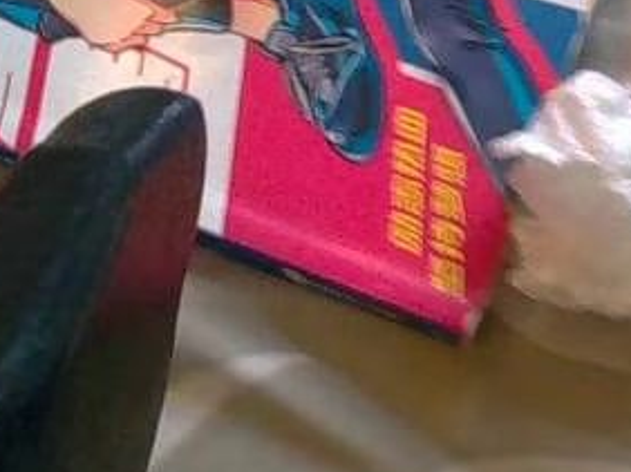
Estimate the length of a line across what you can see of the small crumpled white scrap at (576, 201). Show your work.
Physical size: about 4.1 cm
Edge pixels: (550, 94), (605, 316)
Size in the image = sqrt((605 - 550)^2 + (316 - 94)^2) = 229 px
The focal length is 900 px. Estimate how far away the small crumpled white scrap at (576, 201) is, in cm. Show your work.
Distance = focal length * physical size / size in the image = 900 * 4.1 / 229 = 16.1 cm
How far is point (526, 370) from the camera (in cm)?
17.1
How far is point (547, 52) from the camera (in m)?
0.183
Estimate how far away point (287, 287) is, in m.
0.176
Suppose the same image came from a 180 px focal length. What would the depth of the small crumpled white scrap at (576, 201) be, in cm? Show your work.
Distance = focal length * physical size / size in the image = 180 * 4.1 / 229 = 3.2 cm
